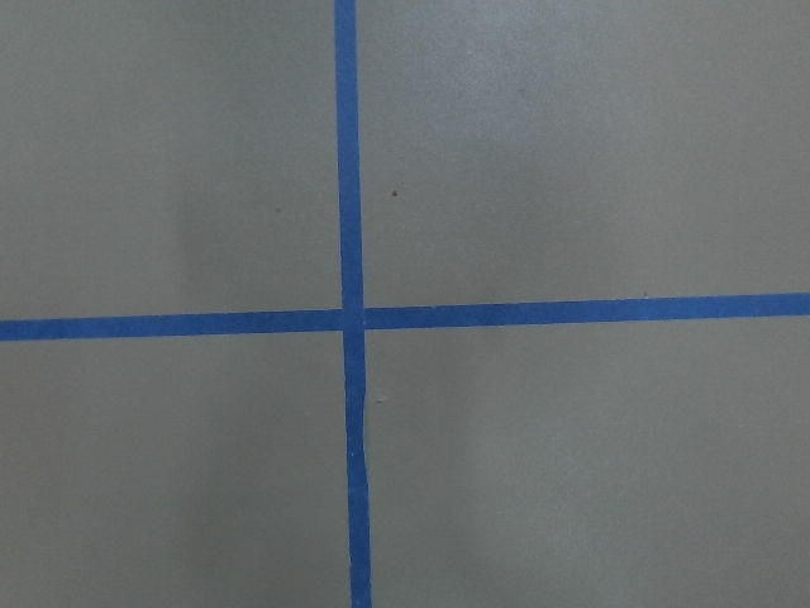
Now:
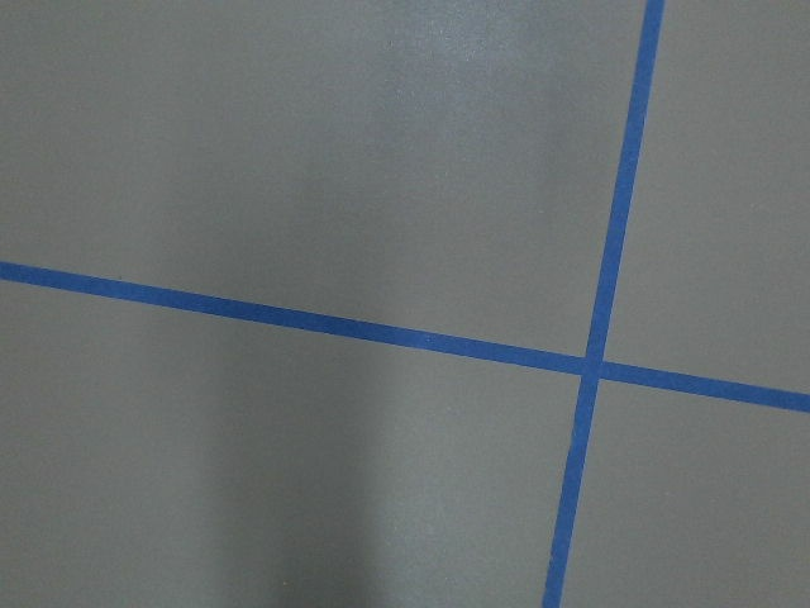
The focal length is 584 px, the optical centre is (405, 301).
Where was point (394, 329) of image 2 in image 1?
out of view
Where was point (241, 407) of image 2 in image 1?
[800, 422]
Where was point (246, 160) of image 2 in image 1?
[751, 121]
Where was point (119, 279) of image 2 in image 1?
[621, 297]
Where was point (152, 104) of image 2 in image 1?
[622, 78]
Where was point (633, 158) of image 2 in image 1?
out of view
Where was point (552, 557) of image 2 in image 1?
out of view
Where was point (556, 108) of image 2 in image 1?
out of view
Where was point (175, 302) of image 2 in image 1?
[696, 311]
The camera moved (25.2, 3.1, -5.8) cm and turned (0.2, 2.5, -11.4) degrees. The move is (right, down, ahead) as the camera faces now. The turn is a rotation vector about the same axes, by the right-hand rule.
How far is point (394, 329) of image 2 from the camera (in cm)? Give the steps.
In image 1: out of view, so can't triangulate
Depth by eye ≈ 33.4 cm
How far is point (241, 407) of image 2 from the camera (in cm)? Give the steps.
In image 1: (800, 422)
Lens distortion: small
Without the rotation = (800, 422) rotated by (-0.2, -2.5, 11.4) degrees = (734, 492)
Disparity in x = 734 - 241 = 493 px
Pixels from centre = 734 - 405 = 329 px
Depth = (focal length * move right - pixels from centre * move ahead) / disparity = (584 * 25.2 - 329 * (-5.8)) / 493 = (14716.8 - (-1908.2)) / 493 = 16625 / 493 = 33.7 cm
